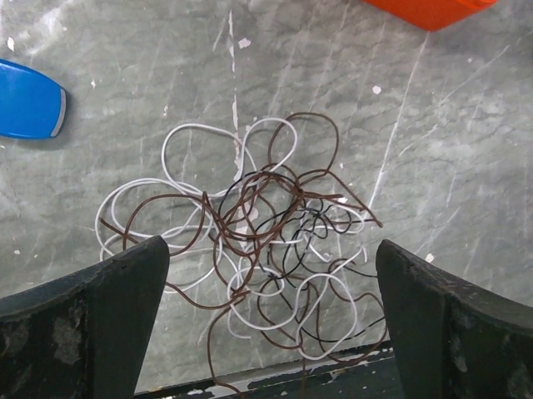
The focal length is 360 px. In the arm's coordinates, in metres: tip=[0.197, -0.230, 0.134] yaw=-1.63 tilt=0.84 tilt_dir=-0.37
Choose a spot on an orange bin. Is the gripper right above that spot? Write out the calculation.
Orange bin: at (441, 17)
Where the gripper would land: (222, 209)
Gap right in the image: about 0.162 m
Gap up in the image: about 0.148 m
Image right, in the arm's axes = (cos(yaw), sin(yaw)) = (cos(-1.63), sin(-1.63)) = (-0.059, -0.998)
Image up, in the arm's axes = (-sin(yaw), cos(yaw)) = (0.998, -0.059)
Move = gap right * image right + gap up * image up = 0.162 * (-0.059, -0.998) + 0.148 * (0.998, -0.059) = (0.138, -0.170) m
New position = tip + move = (0.197, -0.230) + (0.138, -0.170) = (0.335, -0.400) m
Distance to move = sqrt(0.138^2 + (-0.170)^2) = 0.219 m
Lined up (within 0.02 m)? 0.219 >= 0.02, so no
